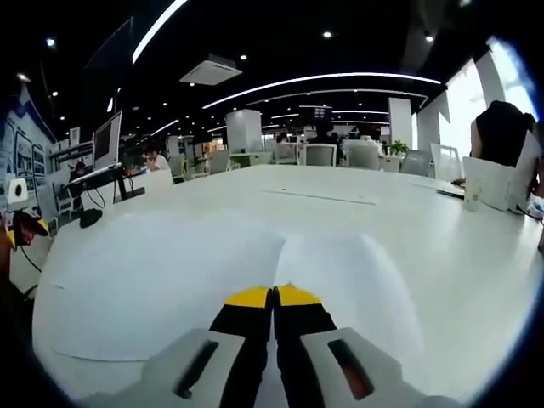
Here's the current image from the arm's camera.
**Question:** Depth-wise, the point at (217, 77) or the point at (184, 141): which comes first? Reply in plain English.
**Answer:** The closer one is the point at (217, 77).

**Question:** How far away from the viewer does the point at (193, 69) sit? Reply in plain English.
**Answer:** The point at (193, 69) sits about 2.24 m away.

**Question:** What's the distance to the point at (146, 135) from the camera position? Reply in plain English.
**Answer:** Somewhere near 4.87 m.

**Question:** Which is the more distant of the point at (399, 102) and the point at (218, 63)? Reply in plain English.
**Answer:** The more distant is the point at (399, 102).

